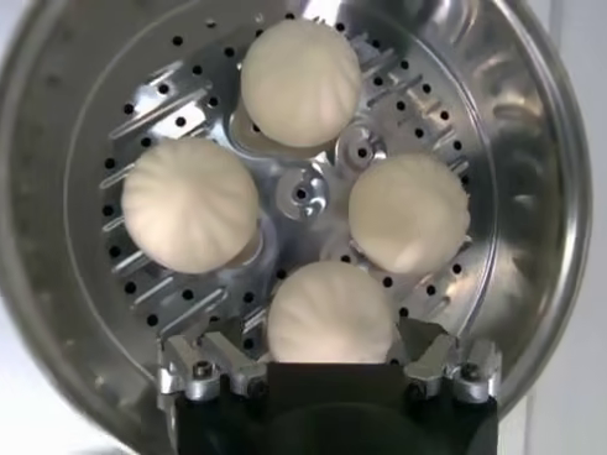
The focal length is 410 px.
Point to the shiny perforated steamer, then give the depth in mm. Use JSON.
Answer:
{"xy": [529, 148], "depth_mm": 238}

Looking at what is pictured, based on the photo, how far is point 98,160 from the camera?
0.24 metres

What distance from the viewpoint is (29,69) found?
0.604 feet

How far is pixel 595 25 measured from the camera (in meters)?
0.48

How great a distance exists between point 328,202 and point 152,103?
12.7 centimetres

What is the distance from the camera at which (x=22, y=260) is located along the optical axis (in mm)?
173

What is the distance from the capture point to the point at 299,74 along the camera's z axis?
23.0 centimetres

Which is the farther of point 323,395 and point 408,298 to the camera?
point 408,298

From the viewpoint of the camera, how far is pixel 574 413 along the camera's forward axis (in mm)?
432

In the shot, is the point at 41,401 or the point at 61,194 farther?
the point at 41,401

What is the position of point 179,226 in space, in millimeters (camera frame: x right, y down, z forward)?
(-63, 0, 210)

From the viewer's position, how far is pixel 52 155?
21.5 centimetres

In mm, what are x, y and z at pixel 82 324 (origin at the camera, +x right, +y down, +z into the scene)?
(-112, 49, 206)

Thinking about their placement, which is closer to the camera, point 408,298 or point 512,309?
point 512,309

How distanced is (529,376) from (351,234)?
0.12 meters

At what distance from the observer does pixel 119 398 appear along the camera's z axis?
19.1 cm

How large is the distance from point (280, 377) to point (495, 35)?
21.8 centimetres

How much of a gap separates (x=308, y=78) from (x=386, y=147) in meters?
0.08
